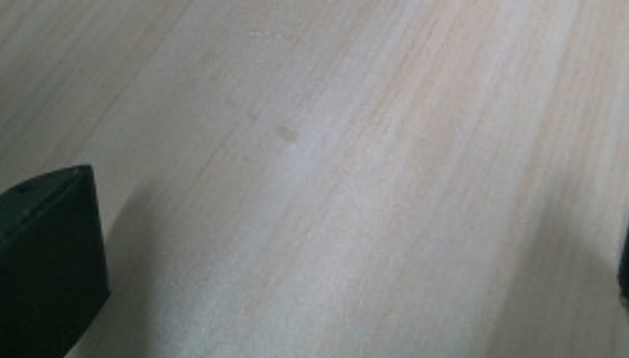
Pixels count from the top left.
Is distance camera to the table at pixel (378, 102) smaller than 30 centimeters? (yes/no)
Yes
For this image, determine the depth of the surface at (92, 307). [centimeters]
8.6
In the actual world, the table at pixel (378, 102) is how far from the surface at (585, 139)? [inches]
1.7
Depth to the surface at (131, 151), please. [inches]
4.3
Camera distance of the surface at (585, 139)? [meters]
0.111
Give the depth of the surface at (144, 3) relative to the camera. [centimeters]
12.4
